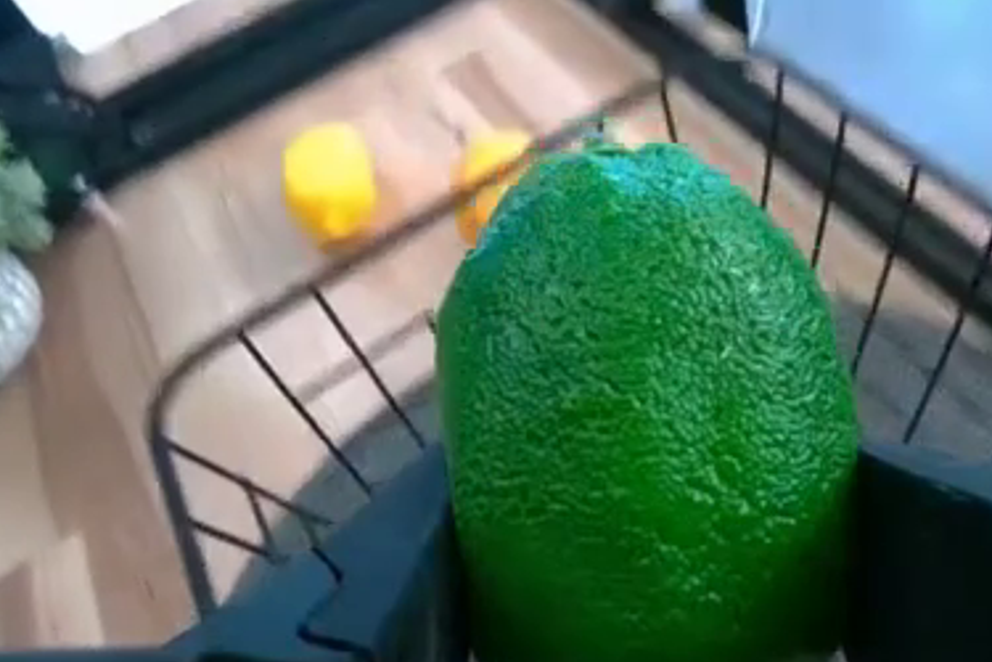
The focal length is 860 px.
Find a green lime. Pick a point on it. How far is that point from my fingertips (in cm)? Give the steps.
Where the fingertips would meet: pixel (640, 472), depth ≈ 10.9 cm
Green lime: pixel (644, 470), depth ≈ 7.9 cm
Forward = object depth - fingertip depth = 7.9 - 10.9 = -3.0 cm
Right of the fingertips ≈ -0.2 cm
Down from the fingertips ≈ -0.5 cm
Total distance = √(forward² + right² + down²) = √((-3.0)² + (-0.2)² + (-0.5)²) = 3.0 cm
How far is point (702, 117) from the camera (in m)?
0.45
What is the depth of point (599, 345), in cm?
8.1
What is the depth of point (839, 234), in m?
0.39
